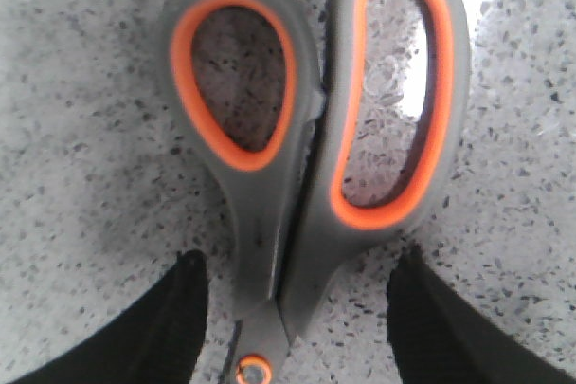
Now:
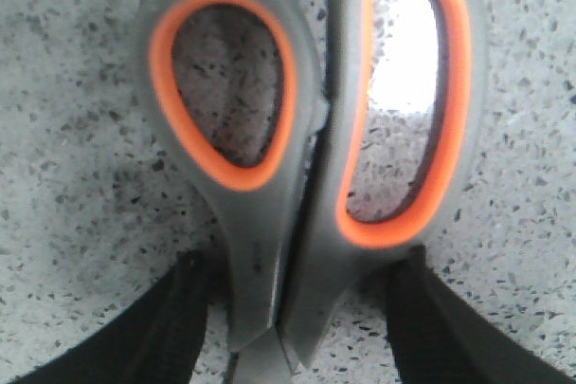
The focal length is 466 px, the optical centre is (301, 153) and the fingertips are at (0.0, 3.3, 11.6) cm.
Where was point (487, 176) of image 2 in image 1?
[473, 166]
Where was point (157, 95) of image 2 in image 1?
[176, 85]
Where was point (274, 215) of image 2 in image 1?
[274, 195]
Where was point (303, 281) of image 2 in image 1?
[300, 257]
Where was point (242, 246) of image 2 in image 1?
[245, 223]
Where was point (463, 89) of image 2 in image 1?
[447, 85]
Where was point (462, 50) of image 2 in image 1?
[446, 49]
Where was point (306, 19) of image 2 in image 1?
[307, 19]
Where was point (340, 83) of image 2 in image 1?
[336, 77]
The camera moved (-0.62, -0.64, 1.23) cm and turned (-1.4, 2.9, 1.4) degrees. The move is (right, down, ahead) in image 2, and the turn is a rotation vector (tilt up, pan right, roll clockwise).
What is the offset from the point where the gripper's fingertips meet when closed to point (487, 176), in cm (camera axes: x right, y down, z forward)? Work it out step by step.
Match in image 1: (473, 166)
Lens distortion: small
Without the rotation = (473, 166) rotated by (1.4, -2.9, -1.4) degrees = (447, 151)
Parallax in x = 447 − 487 = -40 px
Pixels from centre = 447 − 301 = 146 px
Depth = (focal length × move right − pixels from centre × move ahead) ÷ parallax = (466 × (-0.62) − 146 × 1.23) ÷ (-40) = (-288.92 − 179.58) ÷ (-40) = -468.5 ÷ (-40) = 11.7 cm
Right of the camera = (x − centre x) × depth ÷ focal length = (487 − 301) × 11.7 ÷ 466 = 4.7 cm
Down from the camera = (y − centre y) × depth ÷ focal length = (176 − 153) × 11.7 ÷ 466 = 0.6 cm
From the fingertips = (right, down, depth) − fingertips = (4.7, 0.6, 11.7) − (0.0, 3.3, 11.6) = (4.7, -2.7, 0.1) cm
Between the fingers? no
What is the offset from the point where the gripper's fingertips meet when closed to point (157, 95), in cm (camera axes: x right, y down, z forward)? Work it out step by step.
Match in image 1: (176, 85)
Lens distortion: small
Without the rotation = (176, 85) rotated by (1.4, -2.9, -1.4) degrees = (148, 76)
Parallax in y = 76 − 95 = -19 px
Pixels from centre = 76 − 153 = -77 px
Depth = (focal length × move down − pixels from centre × move ahead) ÷ parallax = (466 × (-0.64) − (-77) × 1.23) ÷ (-19) = (-298.24 − (-94.71)) ÷ (-19) = -203.53 ÷ (-19) = 10.7 cm
Right of the camera = (x − centre x) × depth ÷ focal length = (157 − 301) × 10.7 ÷ 466 = -3.3 cm
Down from the camera = (y − centre y) × depth ÷ focal length = (95 − 153) × 10.7 ÷ 466 = -1.3 cm
From the fingertips = (right, down, depth) − fingertips = (-3.3, -1.3, 10.7) − (0.0, 3.3, 11.6) = (-3.3, -4.6, -0.9) cm
Between the fingers? no
